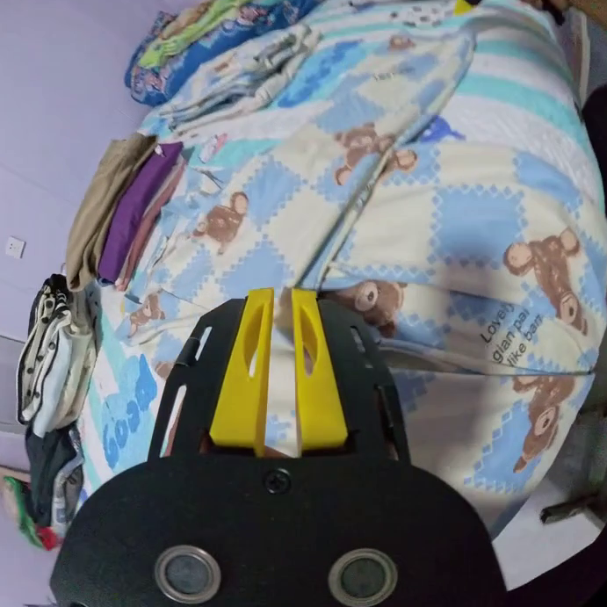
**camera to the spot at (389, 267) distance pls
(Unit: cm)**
I'd estimate 15 cm.

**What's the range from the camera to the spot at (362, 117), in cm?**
It's about 19 cm away.

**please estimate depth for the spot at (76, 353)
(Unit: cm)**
It's roughly 32 cm from the lens.

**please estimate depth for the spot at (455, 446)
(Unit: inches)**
Around 4 in.

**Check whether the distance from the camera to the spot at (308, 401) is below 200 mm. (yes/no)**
Yes.

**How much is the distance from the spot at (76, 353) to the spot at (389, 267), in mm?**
~507 mm

